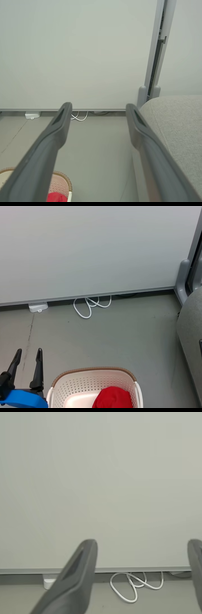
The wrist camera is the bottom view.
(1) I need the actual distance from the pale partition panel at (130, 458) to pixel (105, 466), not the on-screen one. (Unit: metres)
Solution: My estimate is 0.074 m.
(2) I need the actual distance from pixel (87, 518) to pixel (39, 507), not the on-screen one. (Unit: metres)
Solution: My estimate is 0.137 m.
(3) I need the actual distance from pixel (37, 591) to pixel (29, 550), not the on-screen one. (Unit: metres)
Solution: My estimate is 0.149 m.
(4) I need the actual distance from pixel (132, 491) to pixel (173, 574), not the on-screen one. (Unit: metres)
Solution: My estimate is 0.404 m.
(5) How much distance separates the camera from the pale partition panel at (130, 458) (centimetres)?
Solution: I'd say 67.6 cm.
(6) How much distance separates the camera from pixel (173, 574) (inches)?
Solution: Close to 35.5 in.
